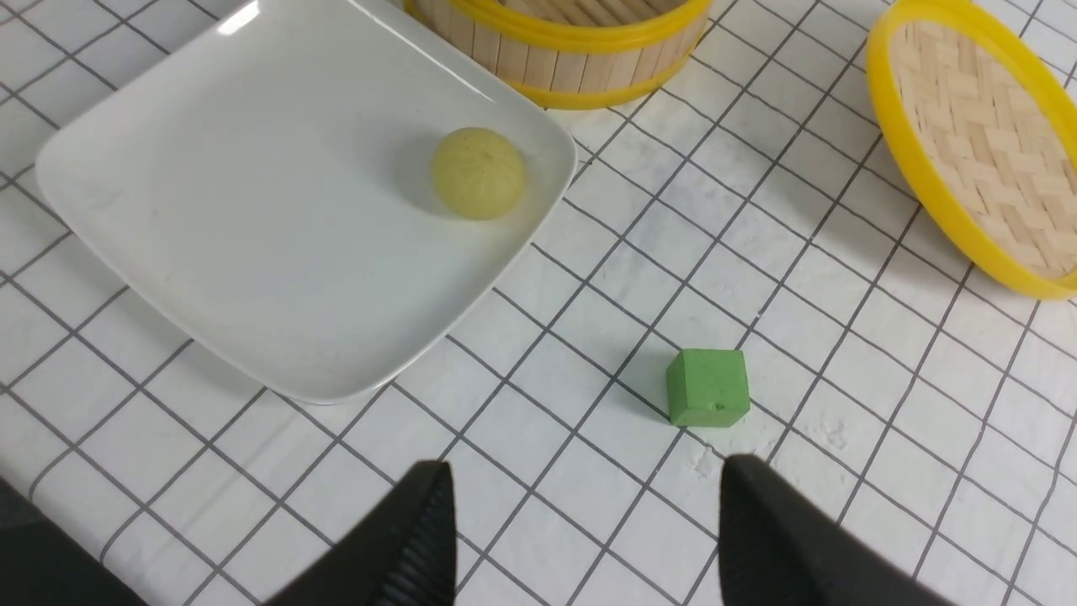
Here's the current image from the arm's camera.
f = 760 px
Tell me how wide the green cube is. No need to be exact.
4cm.
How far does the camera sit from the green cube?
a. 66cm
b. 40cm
b
